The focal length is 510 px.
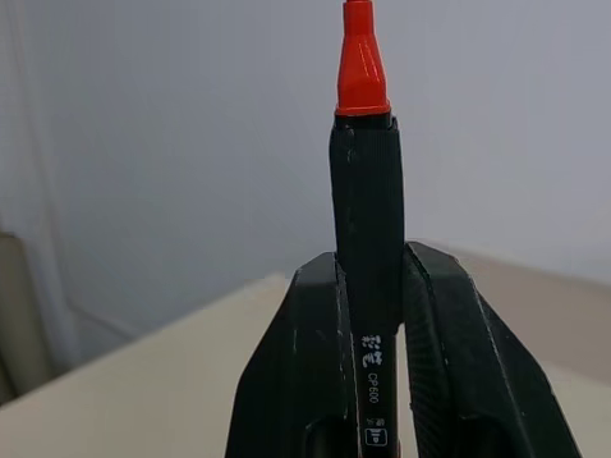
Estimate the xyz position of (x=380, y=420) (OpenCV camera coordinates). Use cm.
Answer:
(1.6, 4.0, 10.5)

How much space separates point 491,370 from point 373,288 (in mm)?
36

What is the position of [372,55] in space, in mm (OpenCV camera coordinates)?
(13, -33, 94)

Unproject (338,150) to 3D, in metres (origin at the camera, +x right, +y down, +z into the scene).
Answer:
(0.006, -0.015, 0.095)

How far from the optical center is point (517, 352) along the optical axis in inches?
2.60

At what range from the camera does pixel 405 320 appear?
89 millimetres

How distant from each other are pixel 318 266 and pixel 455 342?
3.3 cm

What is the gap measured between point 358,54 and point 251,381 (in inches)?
2.44

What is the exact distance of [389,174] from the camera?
0.09 metres

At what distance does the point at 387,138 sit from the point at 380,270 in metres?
0.03

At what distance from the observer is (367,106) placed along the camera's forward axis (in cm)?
9.3

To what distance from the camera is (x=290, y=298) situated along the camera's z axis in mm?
81

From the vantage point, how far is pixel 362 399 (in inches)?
4.07

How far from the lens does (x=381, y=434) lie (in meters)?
0.11

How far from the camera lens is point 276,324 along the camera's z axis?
75mm

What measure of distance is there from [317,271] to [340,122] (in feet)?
0.09

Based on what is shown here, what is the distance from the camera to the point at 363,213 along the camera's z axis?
0.313ft
